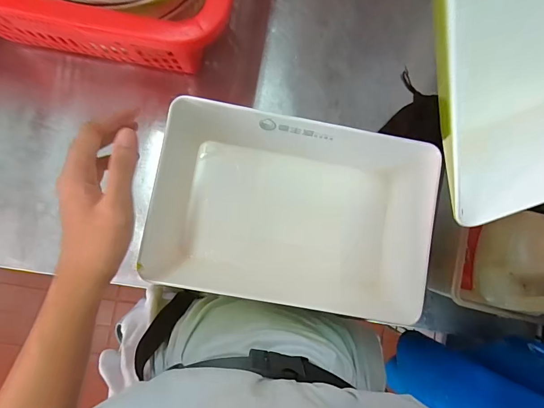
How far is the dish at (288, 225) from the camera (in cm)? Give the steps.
Edge pixels: (152, 187), (431, 234)
True size ~ 32.8 cm
Apparent size = sqrt((431 - 152)**2 + (234 - 187)**2) = 283 px
Focal length ~ 350 px
Distance = focal length * true size / apparent size = 350 * 32.8 / 283 = 40.6 cm
